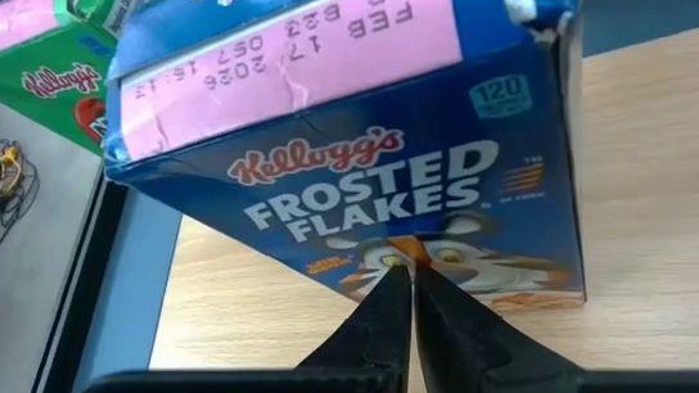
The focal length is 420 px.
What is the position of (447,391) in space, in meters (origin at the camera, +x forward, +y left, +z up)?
(0.072, -0.017, -0.035)

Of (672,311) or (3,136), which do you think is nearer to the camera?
(672,311)

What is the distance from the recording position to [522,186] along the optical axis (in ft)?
0.249

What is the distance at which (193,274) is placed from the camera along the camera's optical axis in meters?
0.226

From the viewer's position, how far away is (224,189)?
3.05 inches

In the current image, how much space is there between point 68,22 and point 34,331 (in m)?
2.182

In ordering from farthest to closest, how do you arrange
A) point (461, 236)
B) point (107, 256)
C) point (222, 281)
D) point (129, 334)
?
point (107, 256), point (129, 334), point (222, 281), point (461, 236)

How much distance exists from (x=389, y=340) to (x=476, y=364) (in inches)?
0.54

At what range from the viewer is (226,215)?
0.286 feet

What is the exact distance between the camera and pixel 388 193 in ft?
0.261

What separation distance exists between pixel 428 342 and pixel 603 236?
96 millimetres

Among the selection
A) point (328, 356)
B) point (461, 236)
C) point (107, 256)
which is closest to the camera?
point (328, 356)

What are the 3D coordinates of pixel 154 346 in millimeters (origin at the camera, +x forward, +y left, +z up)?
(218, 101, -78)

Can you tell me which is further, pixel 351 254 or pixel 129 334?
pixel 129 334

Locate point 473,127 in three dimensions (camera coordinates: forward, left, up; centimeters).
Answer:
(6.2, -1.9, 1.0)

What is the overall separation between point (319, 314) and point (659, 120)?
0.155m

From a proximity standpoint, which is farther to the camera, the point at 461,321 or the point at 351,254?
the point at 351,254

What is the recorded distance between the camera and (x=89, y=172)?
212.9 centimetres

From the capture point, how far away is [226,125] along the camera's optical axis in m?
0.064

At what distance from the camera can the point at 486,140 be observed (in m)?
0.065

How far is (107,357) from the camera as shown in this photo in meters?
0.290

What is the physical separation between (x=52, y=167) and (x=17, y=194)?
26.4cm

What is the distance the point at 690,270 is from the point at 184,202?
152 mm
